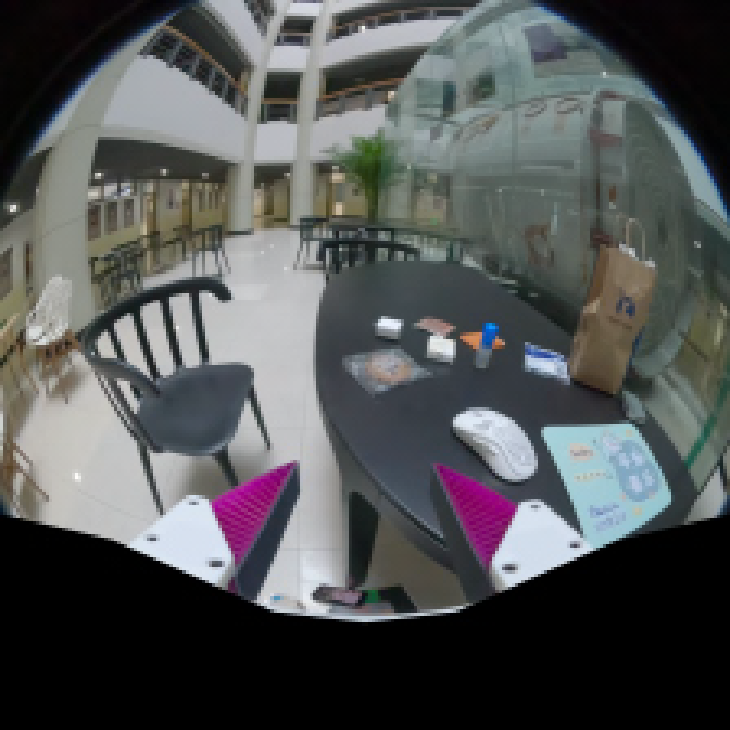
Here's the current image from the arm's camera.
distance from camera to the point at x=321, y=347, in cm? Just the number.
52
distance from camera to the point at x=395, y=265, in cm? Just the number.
120
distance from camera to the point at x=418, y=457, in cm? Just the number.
31
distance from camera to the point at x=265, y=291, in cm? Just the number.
328
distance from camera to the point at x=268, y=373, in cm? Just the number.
187
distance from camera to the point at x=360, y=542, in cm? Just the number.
48
